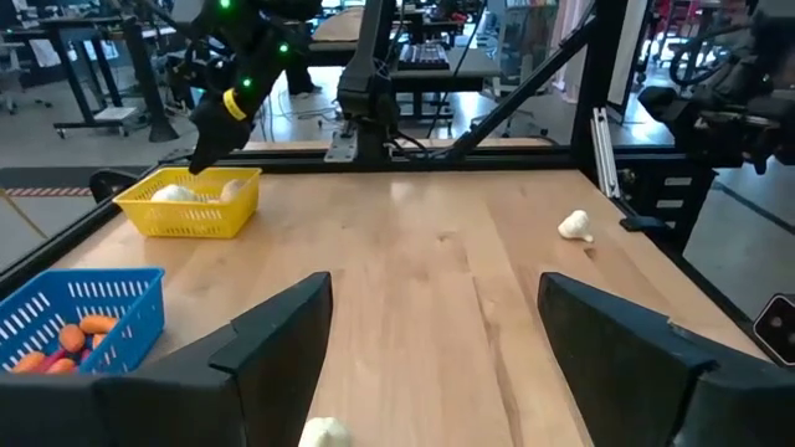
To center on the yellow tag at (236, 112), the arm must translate left.
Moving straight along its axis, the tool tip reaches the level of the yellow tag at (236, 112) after 37.1 cm.
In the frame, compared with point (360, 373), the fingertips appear higher.
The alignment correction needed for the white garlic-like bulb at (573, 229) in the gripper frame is 20.1 cm right and 11.4 cm down.
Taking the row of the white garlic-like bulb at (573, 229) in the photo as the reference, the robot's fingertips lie below it.
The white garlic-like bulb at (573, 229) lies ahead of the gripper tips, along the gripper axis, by 36.8 cm.
